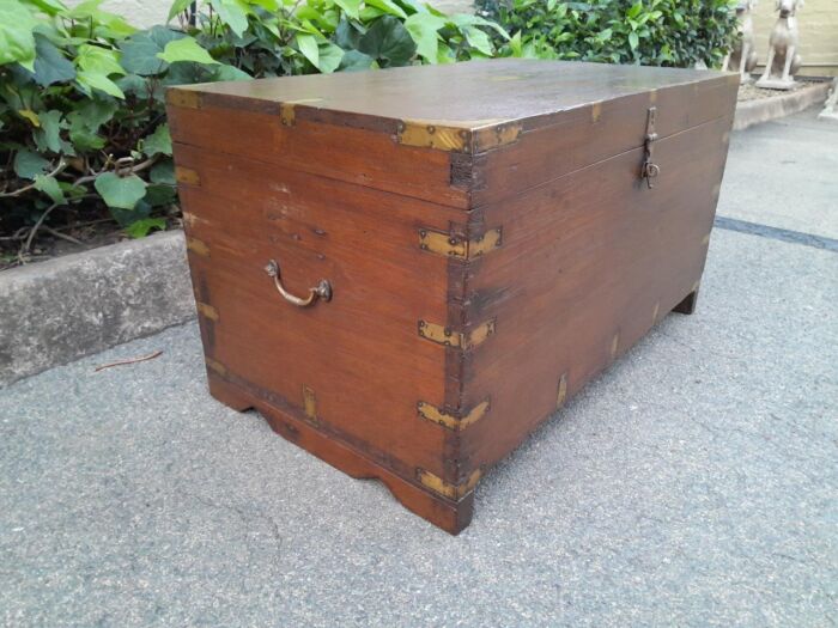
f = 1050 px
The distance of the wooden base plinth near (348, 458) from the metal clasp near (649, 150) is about 0.74 m.
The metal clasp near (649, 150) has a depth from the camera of 1.82 m.
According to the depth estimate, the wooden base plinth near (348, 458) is 1.75 m from the camera.
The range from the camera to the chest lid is 1.56 m.
